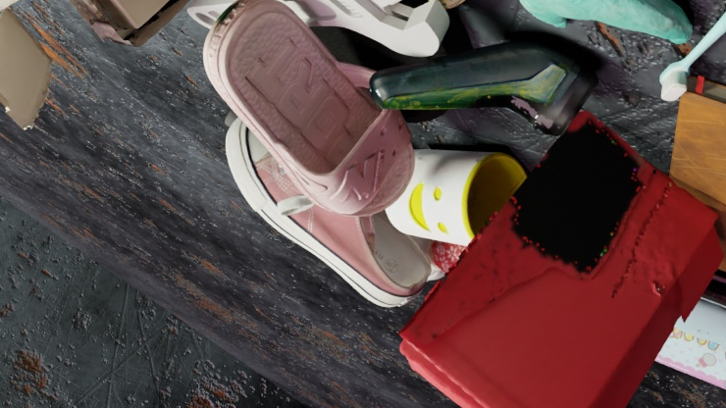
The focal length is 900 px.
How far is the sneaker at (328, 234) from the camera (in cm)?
83.4
